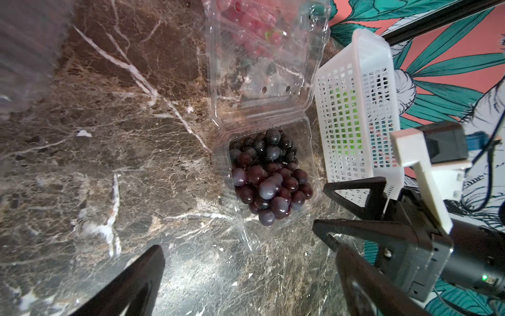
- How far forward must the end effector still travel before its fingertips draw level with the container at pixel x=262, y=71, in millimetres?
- That'd be 261 millimetres.
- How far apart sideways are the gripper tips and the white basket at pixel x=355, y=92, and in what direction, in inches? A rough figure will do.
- Approximately 7 inches right.
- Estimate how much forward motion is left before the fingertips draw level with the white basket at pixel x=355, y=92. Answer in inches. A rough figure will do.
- Still 10 inches.
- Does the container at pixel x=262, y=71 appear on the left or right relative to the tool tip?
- I'm going with right.
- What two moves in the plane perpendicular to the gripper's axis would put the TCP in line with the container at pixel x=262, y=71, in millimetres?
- Move the gripper 24 millimetres right and 68 millimetres up.
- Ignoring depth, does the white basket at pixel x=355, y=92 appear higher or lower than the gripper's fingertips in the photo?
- In the photo, the white basket at pixel x=355, y=92 appears higher than the gripper's fingertips.
